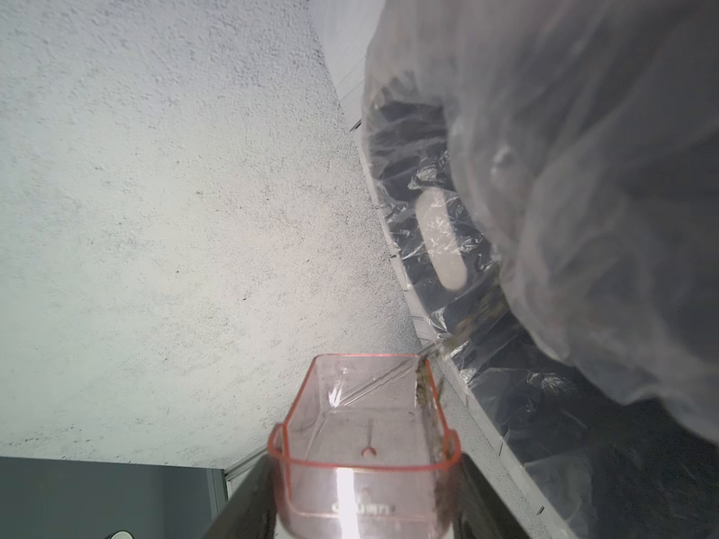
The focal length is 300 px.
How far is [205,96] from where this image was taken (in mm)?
346

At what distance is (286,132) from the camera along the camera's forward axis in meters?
0.394

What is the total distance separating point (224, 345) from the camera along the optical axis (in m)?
0.546

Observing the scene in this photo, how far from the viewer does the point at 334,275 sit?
0.550 meters

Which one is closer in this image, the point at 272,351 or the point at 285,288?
the point at 285,288

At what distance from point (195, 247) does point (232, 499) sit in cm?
41.8

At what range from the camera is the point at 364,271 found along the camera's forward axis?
1.863ft

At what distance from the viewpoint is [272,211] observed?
444 millimetres

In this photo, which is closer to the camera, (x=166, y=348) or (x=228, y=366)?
(x=166, y=348)

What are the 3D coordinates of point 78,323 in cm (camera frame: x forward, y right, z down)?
(43.0, -39.2, 7.1)

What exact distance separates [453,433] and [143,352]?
1.826ft

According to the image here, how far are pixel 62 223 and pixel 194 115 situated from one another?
18.8cm

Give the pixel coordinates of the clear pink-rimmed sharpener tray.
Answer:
(364, 434)

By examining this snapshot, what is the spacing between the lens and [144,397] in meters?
0.542

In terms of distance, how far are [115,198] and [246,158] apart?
15.3cm

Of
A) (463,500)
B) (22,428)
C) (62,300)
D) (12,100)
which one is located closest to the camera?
(463,500)

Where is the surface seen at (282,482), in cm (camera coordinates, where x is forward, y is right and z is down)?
(7.5, -1.9, 5.1)

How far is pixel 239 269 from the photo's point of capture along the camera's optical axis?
47.5cm
